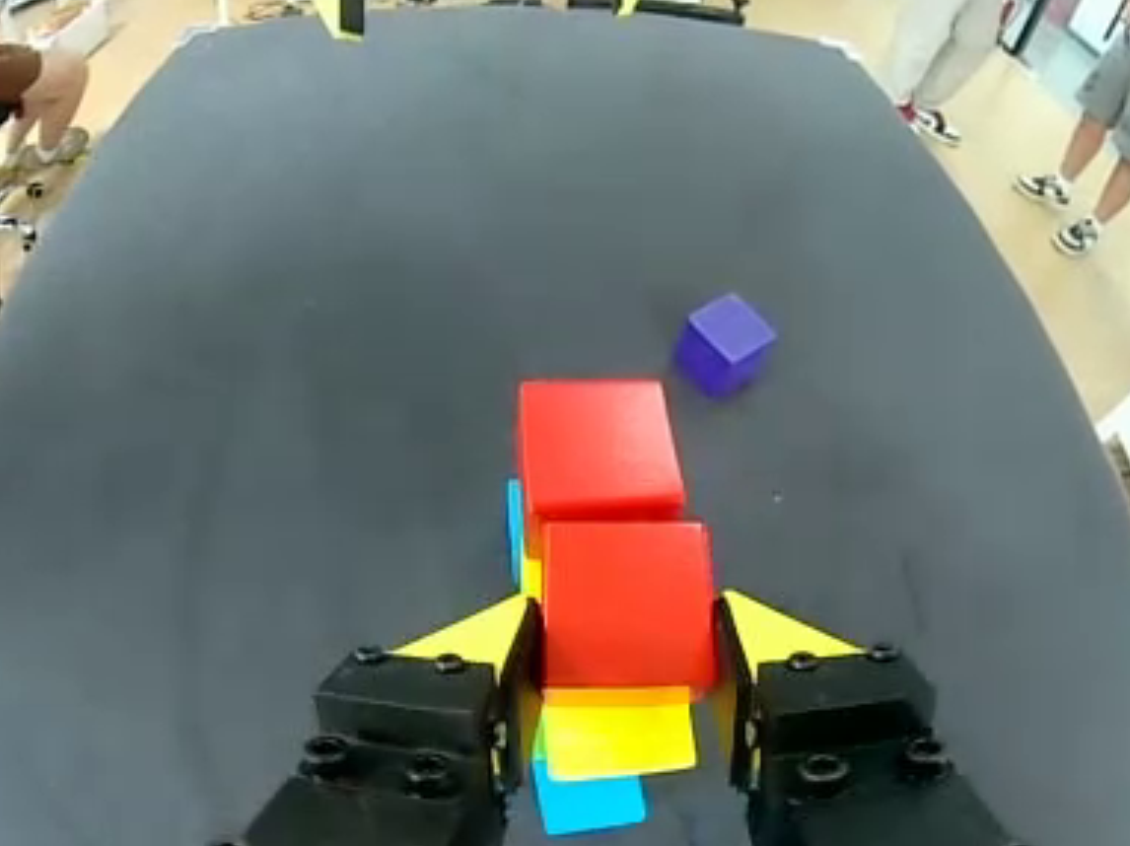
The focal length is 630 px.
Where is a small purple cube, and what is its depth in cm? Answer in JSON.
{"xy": [726, 338], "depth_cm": 26.4}
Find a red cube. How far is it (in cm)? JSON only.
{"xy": [625, 587], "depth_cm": 9.8}
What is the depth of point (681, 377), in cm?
28.2
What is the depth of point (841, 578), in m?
0.23
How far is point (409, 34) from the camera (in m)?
0.45
